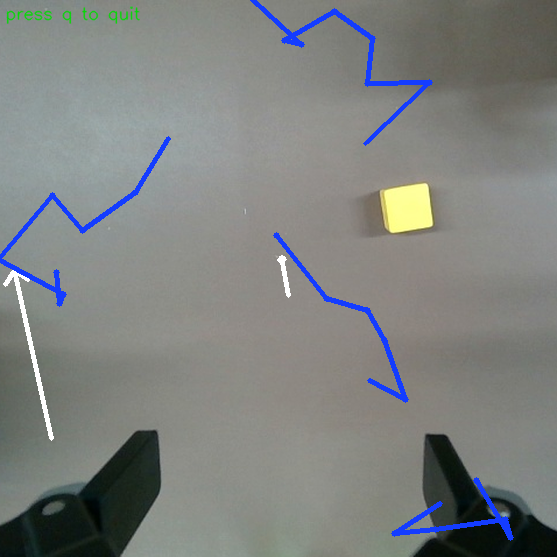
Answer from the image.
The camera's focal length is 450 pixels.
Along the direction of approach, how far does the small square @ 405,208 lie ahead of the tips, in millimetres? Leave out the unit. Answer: 354
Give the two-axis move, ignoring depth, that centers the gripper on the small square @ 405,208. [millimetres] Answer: 103 to the right, 100 up
